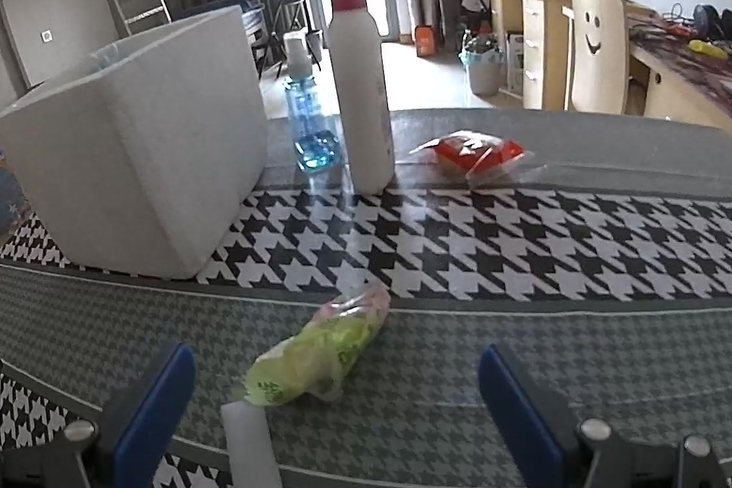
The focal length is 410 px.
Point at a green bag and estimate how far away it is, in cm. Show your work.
Pixel: (319, 359)
Edge pixels: (302, 328), (344, 380)
Apparent size = sqrt((344 - 302)^2 + (380 - 328)^2) = 67 px
True size: about 3.1 cm
Distance = focal length * true size / apparent size = 410 * 3.1 / 67 = 19.0 cm
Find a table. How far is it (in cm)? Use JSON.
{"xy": [632, 217], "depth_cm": 25.3}
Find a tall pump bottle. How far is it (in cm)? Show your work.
Pixel: (362, 99)
Edge pixels: (335, 88), (385, 82)
Apparent size = sqrt((385 - 335)^2 + (88 - 82)^2) = 50 px
True size: about 3.6 cm
Distance = focal length * true size / apparent size = 410 * 3.6 / 50 = 29.5 cm
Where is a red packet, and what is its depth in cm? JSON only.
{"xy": [477, 155], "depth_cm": 30.7}
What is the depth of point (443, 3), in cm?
266.9
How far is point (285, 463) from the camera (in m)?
0.171
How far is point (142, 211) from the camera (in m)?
0.242
